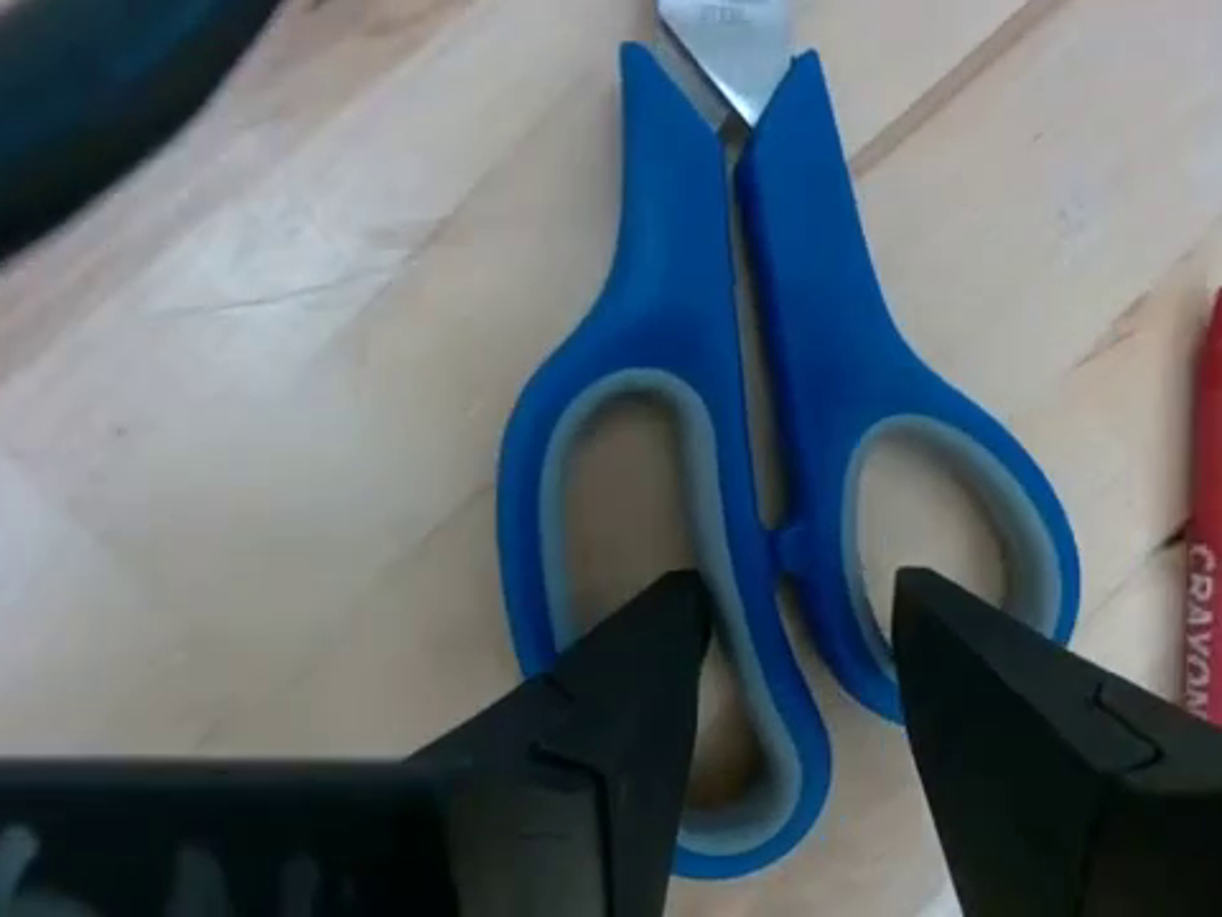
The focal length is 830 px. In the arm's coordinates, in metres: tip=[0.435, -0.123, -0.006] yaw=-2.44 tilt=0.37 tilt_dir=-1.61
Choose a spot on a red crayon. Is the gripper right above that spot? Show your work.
Red crayon: pixel (1220, 513)
Spot straight below the gripper: (799, 611)
Error right in the picture: about 0.058 m
Error up in the picture: about 0.013 m
Picture right, in the arm's axes = (cos(yaw), sin(yaw)) = (cos(-2.44), sin(-2.44)) = (-0.764, -0.645)
Picture up, in the arm's axes = (-sin(yaw), cos(yaw)) = (0.645, -0.764)
Move = error right * picture right + error up * picture up = 0.058 * (-0.764, -0.645) + 0.013 * (0.645, -0.764) = (-0.036, -0.047) m
Goal = tip + move = (0.435, -0.123) + (-0.036, -0.047) = (0.399, -0.170) m
Distance to move = sqrt((-0.036)^2 + (-0.047)^2) = 0.059 m
Lined up (within 0.02 m)? 0.059 >= 0.02, so no
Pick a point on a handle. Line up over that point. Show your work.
Handle: pixel (782, 546)
Spot straight below the gripper: (799, 611)
Error right in the picture: about -0.004 m
Error up in the picture: about 0.010 m
Picture right, in the arm's axes = (cos(yaw), sin(yaw)) = (cos(-2.44), sin(-2.44)) = (-0.764, -0.645)
Picture up, in the arm's axes = (-sin(yaw), cos(yaw)) = (0.645, -0.764)
Move = error right * picture right + error up * picture up = -0.004 * (-0.764, -0.645) + 0.010 * (0.645, -0.764) = (0.010, -0.005) m
Goal = tip + move = (0.435, -0.123) + (0.010, -0.005) = (0.445, -0.128) m
Distance to move = sqrt(0.010^2 + (-0.005)^2) = 0.011 m
Lined up before moving (within 0.02 m)? 0.011 < 0.02, so yes
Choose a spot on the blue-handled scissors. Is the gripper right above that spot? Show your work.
Blue-handled scissors: pixel (836, 357)
Spot straight below the gripper: (799, 611)
Error right in the picture: about 0.002 m
Error up in the picture: about 0.033 m
Picture right, in the arm's axes = (cos(yaw), sin(yaw)) = (cos(-2.44), sin(-2.44)) = (-0.764, -0.645)
Picture up, in the arm's axes = (-sin(yaw), cos(yaw)) = (0.645, -0.764)
Move = error right * picture right + error up * picture up = 0.002 * (-0.764, -0.645) + 0.033 * (0.645, -0.764) = (0.020, -0.027) m
Goal = tip + move = (0.435, -0.123) + (0.020, -0.027) = (0.455, -0.150) m
Distance to move = sqrt(0.020^2 + (-0.027)^2) = 0.034 m
Lined up (within 0.02 m)? 0.034 >= 0.02, so no
